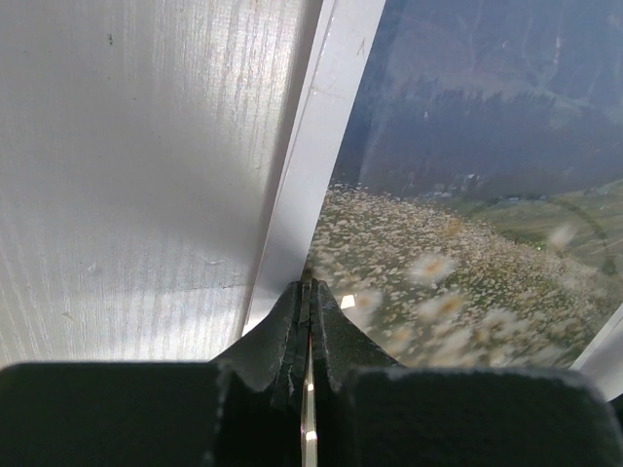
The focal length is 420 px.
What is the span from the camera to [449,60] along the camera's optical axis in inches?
5.09

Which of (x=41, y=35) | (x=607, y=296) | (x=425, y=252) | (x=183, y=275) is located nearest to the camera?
(x=41, y=35)

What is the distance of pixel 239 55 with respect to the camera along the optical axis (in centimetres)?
10.8

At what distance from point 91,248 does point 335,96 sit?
85 mm

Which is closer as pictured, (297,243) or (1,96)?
(1,96)

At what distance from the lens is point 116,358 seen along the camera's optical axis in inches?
6.02

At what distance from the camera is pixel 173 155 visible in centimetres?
11.7

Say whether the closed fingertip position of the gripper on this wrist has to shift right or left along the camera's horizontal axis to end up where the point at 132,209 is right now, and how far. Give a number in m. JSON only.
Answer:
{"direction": "left", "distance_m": 0.051}

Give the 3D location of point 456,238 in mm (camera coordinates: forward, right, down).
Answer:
(180, 62, 2)

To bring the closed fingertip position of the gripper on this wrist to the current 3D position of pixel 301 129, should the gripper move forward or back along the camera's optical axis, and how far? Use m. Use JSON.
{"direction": "back", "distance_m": 0.025}

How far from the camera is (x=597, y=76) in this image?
0.516 ft

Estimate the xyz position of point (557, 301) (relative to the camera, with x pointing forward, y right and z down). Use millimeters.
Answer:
(250, 147, 41)

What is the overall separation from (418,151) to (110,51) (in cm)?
9.7

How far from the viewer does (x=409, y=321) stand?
0.201 meters

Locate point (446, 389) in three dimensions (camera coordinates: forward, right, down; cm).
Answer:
(3.2, 1.0, 1.2)

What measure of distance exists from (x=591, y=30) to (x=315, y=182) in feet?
0.358

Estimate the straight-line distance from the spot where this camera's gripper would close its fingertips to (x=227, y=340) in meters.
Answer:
0.043

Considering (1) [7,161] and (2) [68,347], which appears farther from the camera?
(2) [68,347]

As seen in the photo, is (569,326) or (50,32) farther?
(569,326)

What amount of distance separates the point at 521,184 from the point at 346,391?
0.170 metres

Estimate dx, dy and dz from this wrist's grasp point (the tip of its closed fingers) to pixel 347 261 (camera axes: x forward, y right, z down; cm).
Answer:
(1.3, 1.4, -0.9)

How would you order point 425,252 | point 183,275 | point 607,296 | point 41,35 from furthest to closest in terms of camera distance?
point 607,296 > point 425,252 > point 183,275 > point 41,35

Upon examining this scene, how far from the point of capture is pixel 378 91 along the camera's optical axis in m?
0.126

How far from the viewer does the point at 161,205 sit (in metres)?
0.124

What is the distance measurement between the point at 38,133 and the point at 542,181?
184 millimetres

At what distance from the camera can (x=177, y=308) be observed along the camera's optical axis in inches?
5.85

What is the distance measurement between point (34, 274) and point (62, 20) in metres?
0.072
